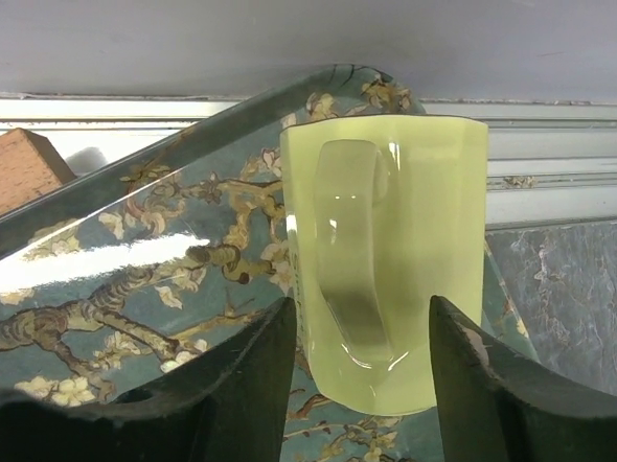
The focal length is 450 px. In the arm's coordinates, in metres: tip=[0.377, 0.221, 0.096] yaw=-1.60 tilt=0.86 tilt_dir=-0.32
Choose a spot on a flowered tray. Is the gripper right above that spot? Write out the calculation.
Flowered tray: at (90, 290)
Going straight down, the gripper lands at: (360, 308)
Offset right in the image ≈ -0.098 m
Offset up in the image ≈ -0.001 m
Image right, in the arm's axes = (cos(yaw), sin(yaw)) = (cos(-1.60), sin(-1.60)) = (-0.029, -1.000)
Image up, in the arm's axes = (-sin(yaw), cos(yaw)) = (1.000, -0.029)
Move = offset right × image right + offset up × image up = -0.098 × (-0.029, -1.000) + (-0.001) × (1.000, -0.029) = (0.002, 0.098) m
Goal = tip + move = (0.377, 0.221) + (0.002, 0.098) = (0.379, 0.319) m
Length of the move = √(0.002² + 0.098²) = 0.098 m
Lined up (within 0.02 m)? 0.098 ≥ 0.02, so no
